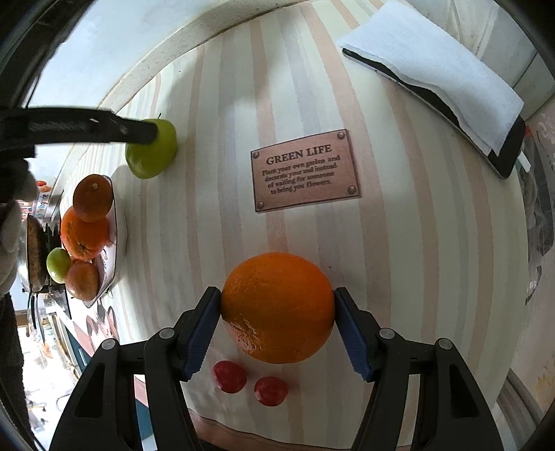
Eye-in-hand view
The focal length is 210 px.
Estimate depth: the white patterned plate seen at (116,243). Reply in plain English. The z-distance from the camera to the white patterned plate seen at (116,243) is 7.5 in.
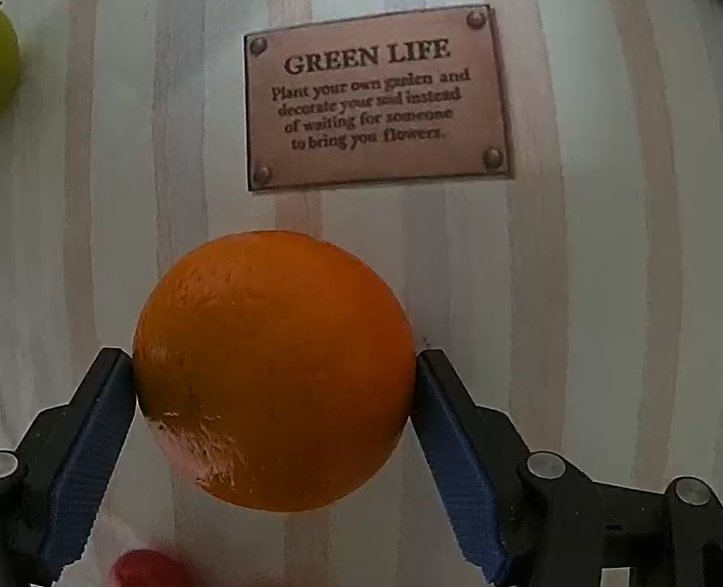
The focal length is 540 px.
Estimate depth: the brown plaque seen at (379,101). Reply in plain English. The z-distance from the camera to the brown plaque seen at (379,101) is 5.5 in.
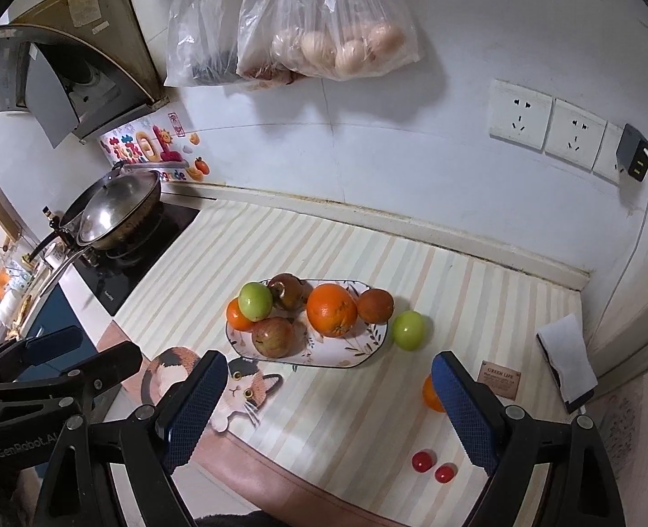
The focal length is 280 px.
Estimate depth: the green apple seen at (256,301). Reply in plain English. The z-distance from the camera to the green apple seen at (256,301) is 16.1 in.
